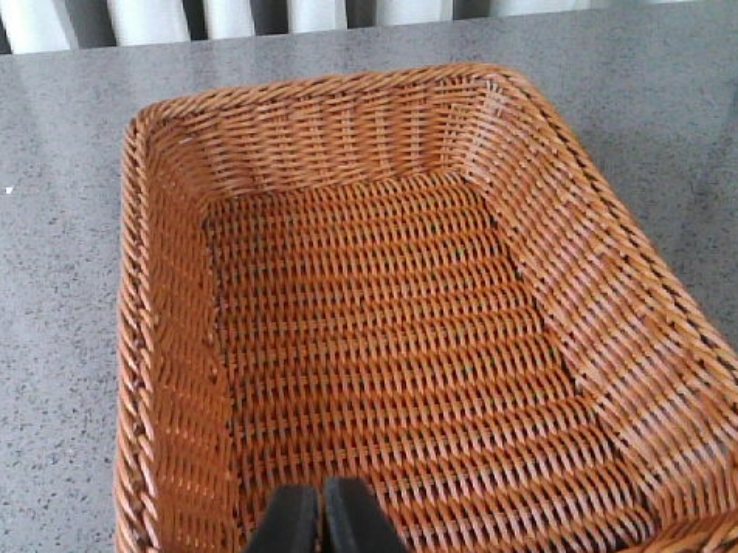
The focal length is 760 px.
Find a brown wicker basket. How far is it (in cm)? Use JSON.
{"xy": [388, 282], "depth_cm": 41.5}
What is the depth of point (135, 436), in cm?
28.0
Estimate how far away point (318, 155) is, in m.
0.47
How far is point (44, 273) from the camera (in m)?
0.45
